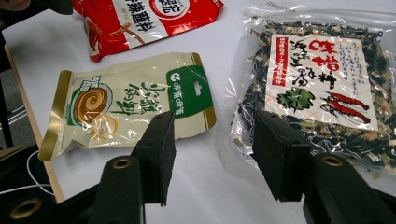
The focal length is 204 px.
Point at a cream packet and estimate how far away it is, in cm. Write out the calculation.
Position in the image: (126, 100)
Opposite edges: (50, 116), (209, 90)
Span in the image = √((209 - 50)² + (116 - 90)²) = 161 px
Actual span ≈ 17.7 cm
Depth = focal length × actual span / span in the image = 204 × 17.7 / 161 = 22.4 cm
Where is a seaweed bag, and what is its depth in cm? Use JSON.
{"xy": [322, 79], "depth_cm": 20.9}
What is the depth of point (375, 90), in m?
0.200
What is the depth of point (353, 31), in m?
0.244
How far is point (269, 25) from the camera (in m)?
0.267
